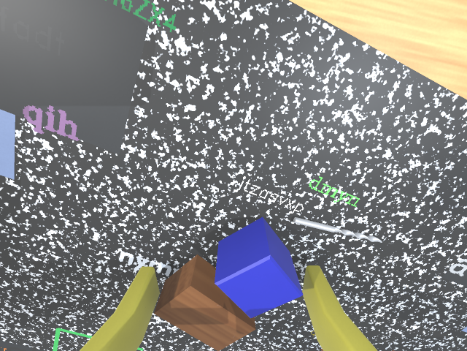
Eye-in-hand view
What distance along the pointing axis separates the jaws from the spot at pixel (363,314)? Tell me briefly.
9 mm forward.
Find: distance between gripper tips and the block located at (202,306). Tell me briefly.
Around 20 mm, I'd say.
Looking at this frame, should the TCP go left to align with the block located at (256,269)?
No
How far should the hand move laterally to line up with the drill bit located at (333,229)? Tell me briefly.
Approximately 57 mm to the right.
